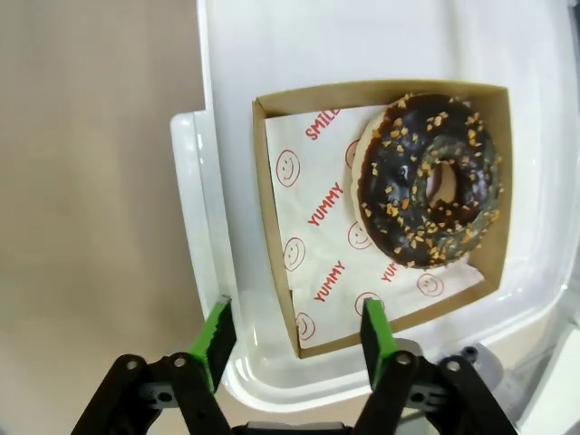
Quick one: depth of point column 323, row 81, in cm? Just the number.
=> 15.3
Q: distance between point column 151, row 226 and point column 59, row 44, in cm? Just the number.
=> 11.3
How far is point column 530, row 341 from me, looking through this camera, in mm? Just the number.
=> 282
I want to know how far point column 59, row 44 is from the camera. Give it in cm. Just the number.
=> 12.2
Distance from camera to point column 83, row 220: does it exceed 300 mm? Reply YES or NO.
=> NO
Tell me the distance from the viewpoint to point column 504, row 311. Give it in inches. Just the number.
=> 8.9
